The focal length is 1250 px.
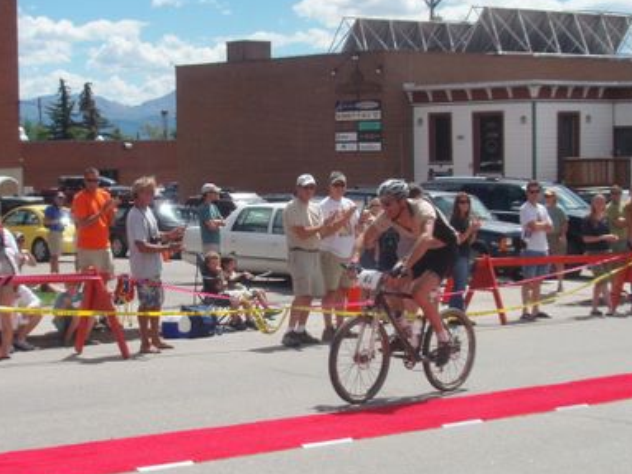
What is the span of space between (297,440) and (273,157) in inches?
1700

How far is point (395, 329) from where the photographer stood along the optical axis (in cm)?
1050

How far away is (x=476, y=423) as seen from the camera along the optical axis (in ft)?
31.7

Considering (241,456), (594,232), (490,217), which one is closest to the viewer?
(241,456)

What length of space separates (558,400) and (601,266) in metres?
8.45

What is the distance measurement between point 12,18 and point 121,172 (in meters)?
21.6

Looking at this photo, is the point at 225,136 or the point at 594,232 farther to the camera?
the point at 225,136

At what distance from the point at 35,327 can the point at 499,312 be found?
20.2 ft

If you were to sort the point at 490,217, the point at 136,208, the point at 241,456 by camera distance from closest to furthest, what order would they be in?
the point at 241,456 → the point at 136,208 → the point at 490,217

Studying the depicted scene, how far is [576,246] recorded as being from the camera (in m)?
26.1

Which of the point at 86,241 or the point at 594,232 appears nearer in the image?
the point at 86,241

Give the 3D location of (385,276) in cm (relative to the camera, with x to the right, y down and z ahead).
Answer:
(58, 33, 1045)

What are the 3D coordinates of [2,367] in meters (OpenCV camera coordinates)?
(-3.20, 1.33, 12.63)

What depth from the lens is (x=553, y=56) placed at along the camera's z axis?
54342mm

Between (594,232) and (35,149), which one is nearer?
(594,232)

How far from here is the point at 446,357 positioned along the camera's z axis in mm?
10969

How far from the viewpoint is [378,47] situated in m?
56.4

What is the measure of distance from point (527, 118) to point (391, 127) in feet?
18.6

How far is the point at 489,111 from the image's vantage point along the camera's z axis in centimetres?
4459

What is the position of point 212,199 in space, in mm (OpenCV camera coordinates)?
(-1437, -525, 17256)

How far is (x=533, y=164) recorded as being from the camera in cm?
4354

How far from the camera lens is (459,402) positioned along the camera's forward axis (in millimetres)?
10648

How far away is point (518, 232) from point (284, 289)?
510 centimetres
